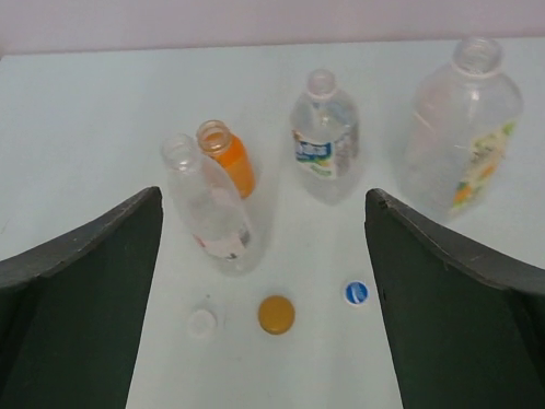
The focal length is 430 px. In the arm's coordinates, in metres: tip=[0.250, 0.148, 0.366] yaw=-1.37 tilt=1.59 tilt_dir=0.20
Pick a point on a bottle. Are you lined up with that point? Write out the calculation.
Bottle: at (468, 105)
Going straight down, the gripper lands at: (334, 395)
Gap right in the picture ≈ 0.151 m
Gap up in the picture ≈ 0.191 m
Picture right, in the arm's axes = (cos(yaw), sin(yaw)) = (cos(-1.37), sin(-1.37)) = (0.199, -0.980)
Picture up, in the arm's axes = (-sin(yaw), cos(yaw)) = (0.980, 0.199)
Move = gap right * picture right + gap up * picture up = 0.151 * (0.199, -0.980) + 0.191 * (0.980, 0.199) = (0.217, -0.110) m
New position = tip + move = (0.250, 0.148) + (0.217, -0.110) = (0.467, 0.038) m
Distance to move = sqrt(0.217^2 + (-0.110)^2) = 0.243 m
Lined up (within 0.02 m)? 0.243 >= 0.02, so no
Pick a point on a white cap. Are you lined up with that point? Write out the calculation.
White cap: at (200, 322)
Going straight down, the gripper lands at: (334, 395)
Gap right in the picture ≈ -0.141 m
Gap up in the picture ≈ 0.076 m
Picture right, in the arm's axes = (cos(yaw), sin(yaw)) = (cos(-1.37), sin(-1.37)) = (0.199, -0.980)
Picture up, in the arm's axes = (-sin(yaw), cos(yaw)) = (0.980, 0.199)
Move = gap right * picture right + gap up * picture up = -0.141 * (0.199, -0.980) + 0.076 * (0.980, 0.199) = (0.046, 0.153) m
New position = tip + move = (0.250, 0.148) + (0.046, 0.153) = (0.296, 0.301) m
Distance to move = sqrt(0.046^2 + 0.153^2) = 0.160 m
Lined up (within 0.02 m)? 0.160 >= 0.02, so no
